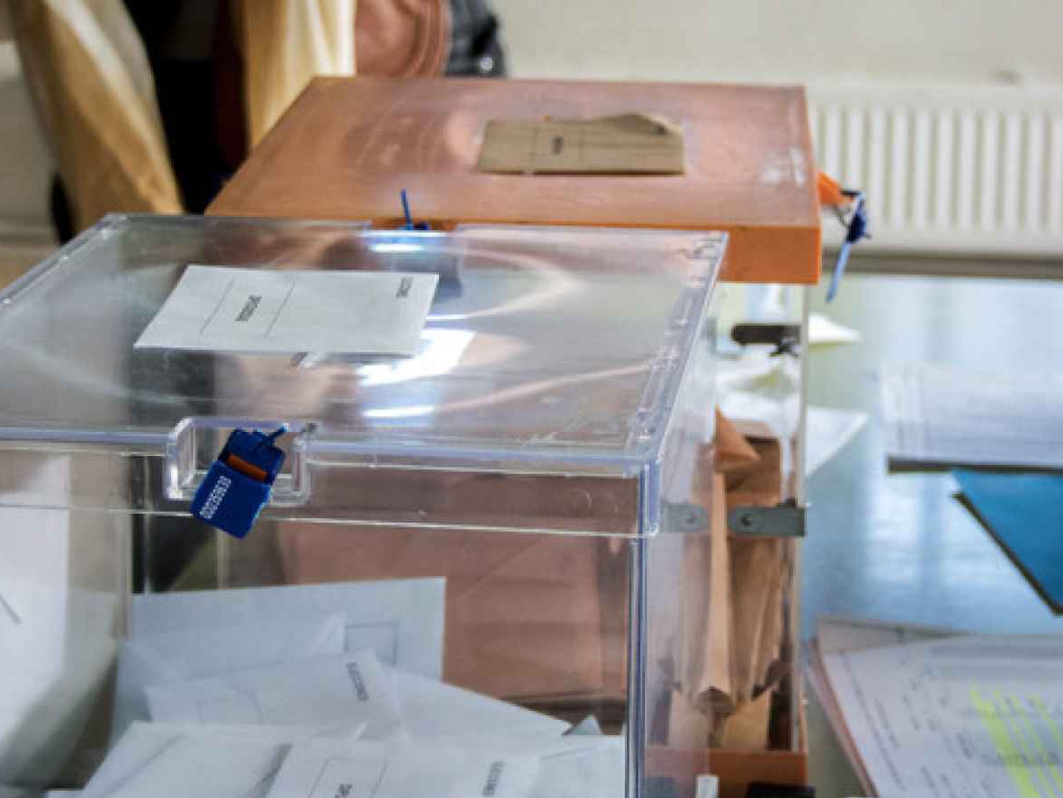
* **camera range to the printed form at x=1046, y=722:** 152 centimeters
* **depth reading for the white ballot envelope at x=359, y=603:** 138 centimeters
